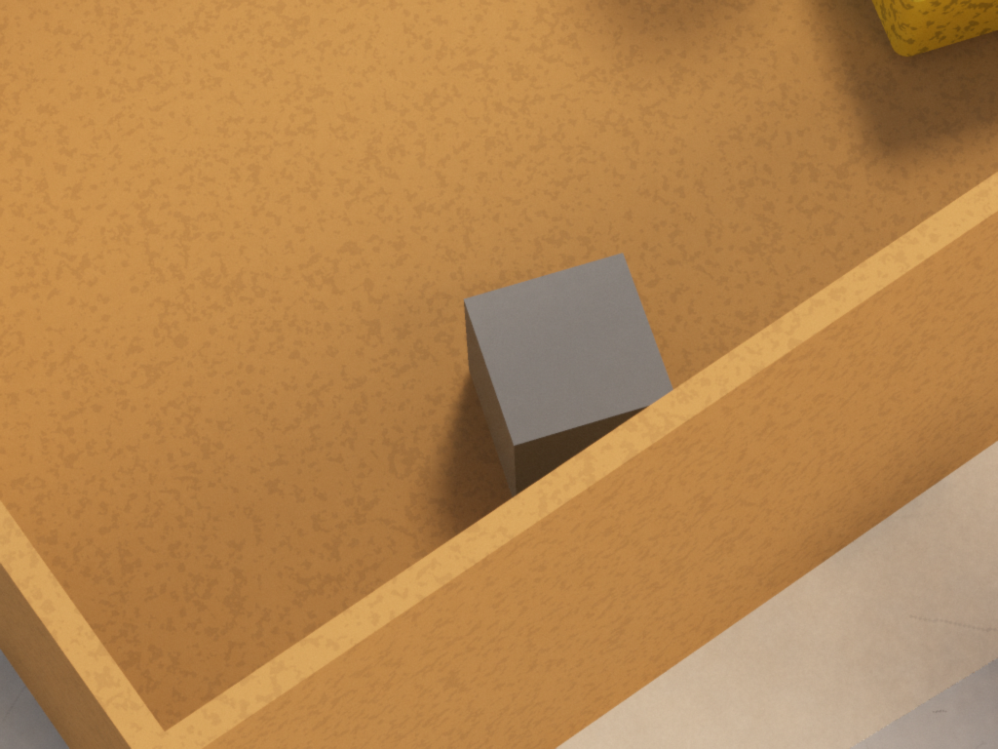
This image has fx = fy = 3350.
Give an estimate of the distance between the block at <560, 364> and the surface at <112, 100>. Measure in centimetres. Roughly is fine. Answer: 13
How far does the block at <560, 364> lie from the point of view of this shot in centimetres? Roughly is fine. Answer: 64
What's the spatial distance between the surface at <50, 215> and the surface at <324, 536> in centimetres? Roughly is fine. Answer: 9
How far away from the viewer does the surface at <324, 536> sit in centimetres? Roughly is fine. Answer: 66
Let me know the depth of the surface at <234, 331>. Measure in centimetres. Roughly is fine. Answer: 68
